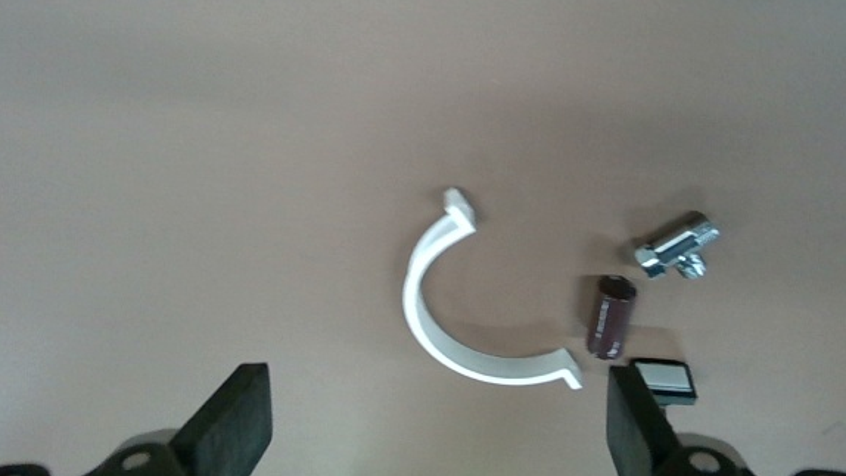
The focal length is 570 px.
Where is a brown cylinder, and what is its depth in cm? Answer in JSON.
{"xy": [615, 292], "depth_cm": 42.4}
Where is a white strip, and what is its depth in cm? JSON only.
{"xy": [478, 366], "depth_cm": 46.7}
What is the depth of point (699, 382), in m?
0.49
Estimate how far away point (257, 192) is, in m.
0.41
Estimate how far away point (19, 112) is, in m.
0.39
